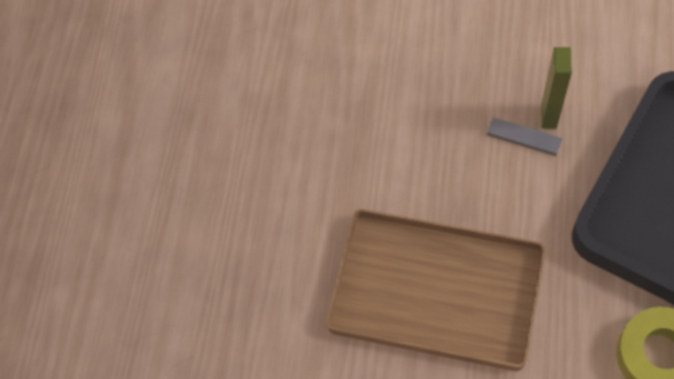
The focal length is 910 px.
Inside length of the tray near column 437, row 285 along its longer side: 15.3 centimetres
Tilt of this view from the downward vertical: 25°
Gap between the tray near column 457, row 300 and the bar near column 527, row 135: 8.5 centimetres
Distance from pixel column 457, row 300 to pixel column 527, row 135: 15.6 centimetres
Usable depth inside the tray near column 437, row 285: 1.3 centimetres
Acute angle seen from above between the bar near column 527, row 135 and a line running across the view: 22°
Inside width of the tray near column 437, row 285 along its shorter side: 10.0 centimetres
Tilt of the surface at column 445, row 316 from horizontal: 0°
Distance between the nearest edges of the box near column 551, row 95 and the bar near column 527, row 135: 0.5 centimetres
